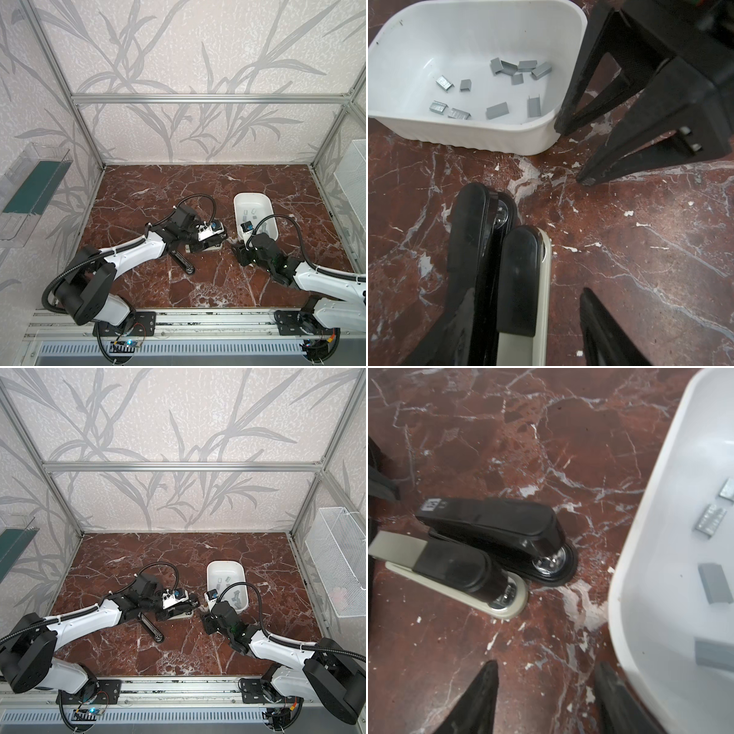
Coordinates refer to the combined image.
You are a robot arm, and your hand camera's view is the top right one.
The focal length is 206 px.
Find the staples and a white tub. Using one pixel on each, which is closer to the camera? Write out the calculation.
Staples: pixel (497, 111), depth ≈ 25.4 cm
White tub: pixel (456, 142), depth ≈ 23.0 cm
Compare the depths: 23.0 < 25.4
Closer to the camera: white tub
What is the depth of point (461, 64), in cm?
29.9
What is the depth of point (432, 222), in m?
0.223
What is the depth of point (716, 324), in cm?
15.6
